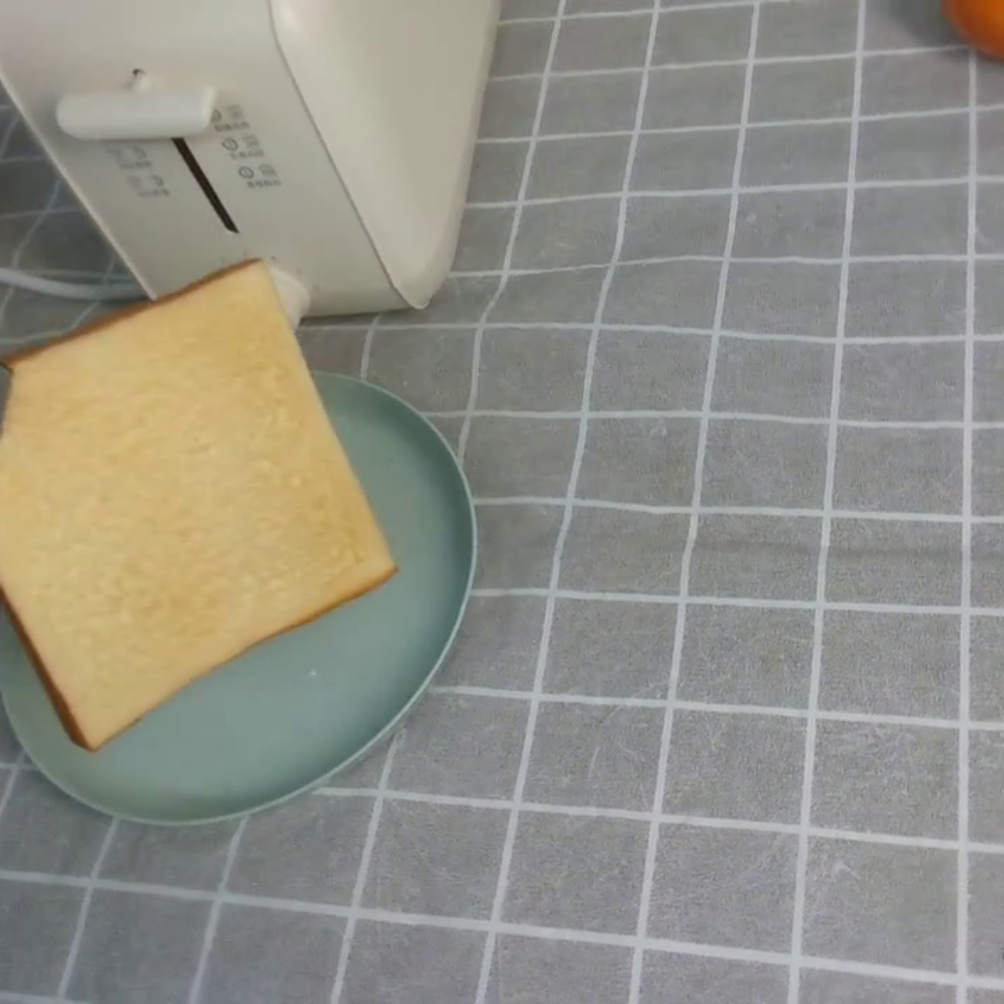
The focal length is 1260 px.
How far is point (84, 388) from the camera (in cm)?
38.8
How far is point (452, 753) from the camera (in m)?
0.45
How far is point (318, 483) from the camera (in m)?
0.44
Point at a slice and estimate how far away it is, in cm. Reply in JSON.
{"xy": [163, 506], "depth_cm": 41.0}
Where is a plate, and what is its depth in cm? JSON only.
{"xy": [275, 723], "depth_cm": 46.8}
